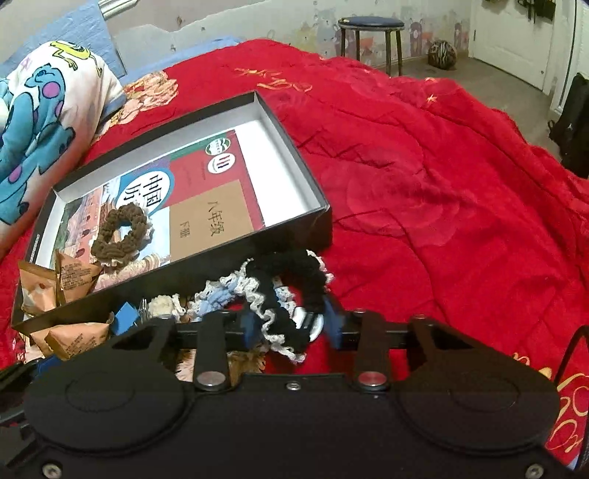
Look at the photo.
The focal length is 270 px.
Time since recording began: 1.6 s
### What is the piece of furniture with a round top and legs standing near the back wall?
It is a stool.

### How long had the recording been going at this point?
The recording had been going for 1.6 s.

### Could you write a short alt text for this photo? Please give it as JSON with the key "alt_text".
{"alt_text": "A shallow box and several hair scrunchies on a red bedspread, with a black gripper in the foreground."}

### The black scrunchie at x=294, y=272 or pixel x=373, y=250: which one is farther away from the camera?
Pixel x=373, y=250

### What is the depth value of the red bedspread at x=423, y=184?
About 0.22 m

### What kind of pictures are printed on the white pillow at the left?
Colorful cartoon characters

